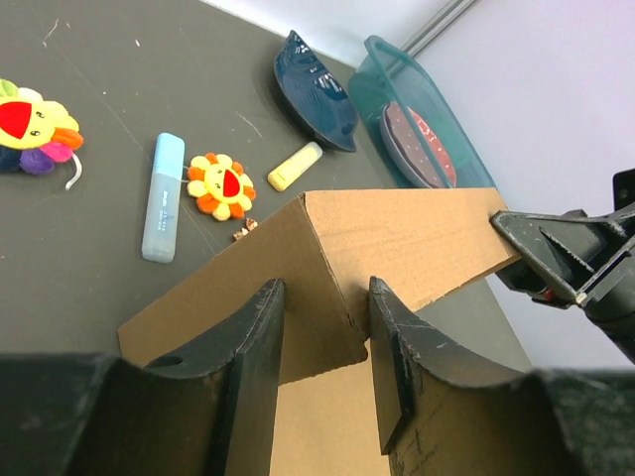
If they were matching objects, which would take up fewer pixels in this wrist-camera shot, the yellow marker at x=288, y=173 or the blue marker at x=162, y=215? the yellow marker
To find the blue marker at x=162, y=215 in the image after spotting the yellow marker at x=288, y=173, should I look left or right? left
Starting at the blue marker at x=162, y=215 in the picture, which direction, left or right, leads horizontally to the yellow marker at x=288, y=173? right
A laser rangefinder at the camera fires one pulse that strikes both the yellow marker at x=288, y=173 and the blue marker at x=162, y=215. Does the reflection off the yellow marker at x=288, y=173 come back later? yes
